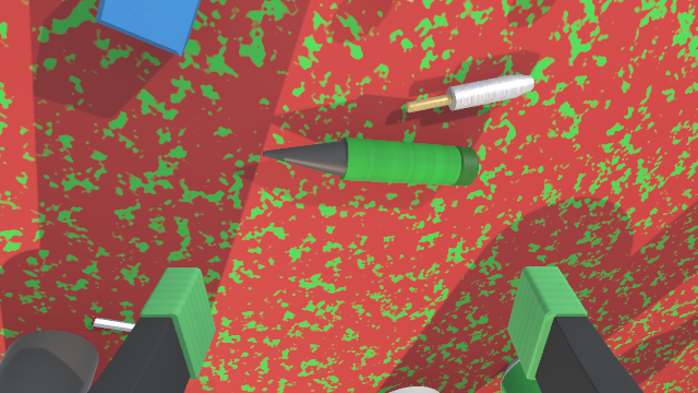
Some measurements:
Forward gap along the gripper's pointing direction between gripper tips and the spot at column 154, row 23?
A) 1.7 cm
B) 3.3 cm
B
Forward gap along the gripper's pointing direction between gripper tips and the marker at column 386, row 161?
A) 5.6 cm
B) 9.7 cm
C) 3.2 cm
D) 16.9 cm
A
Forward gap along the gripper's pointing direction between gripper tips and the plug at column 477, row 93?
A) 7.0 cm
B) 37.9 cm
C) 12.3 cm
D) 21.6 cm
A
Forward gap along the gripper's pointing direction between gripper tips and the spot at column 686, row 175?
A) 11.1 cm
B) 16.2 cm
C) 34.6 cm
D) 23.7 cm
A
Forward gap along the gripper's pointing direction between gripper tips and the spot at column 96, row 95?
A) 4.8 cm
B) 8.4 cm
A
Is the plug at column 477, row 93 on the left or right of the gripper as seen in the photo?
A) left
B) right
B
